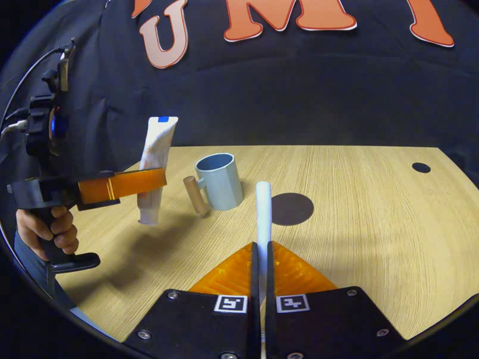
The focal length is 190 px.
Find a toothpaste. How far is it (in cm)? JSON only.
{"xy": [160, 131], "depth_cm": 23.4}
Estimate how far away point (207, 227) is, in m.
0.34
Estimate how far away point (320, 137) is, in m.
0.53
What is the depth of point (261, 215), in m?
0.14
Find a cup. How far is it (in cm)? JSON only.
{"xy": [213, 170], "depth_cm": 34.5}
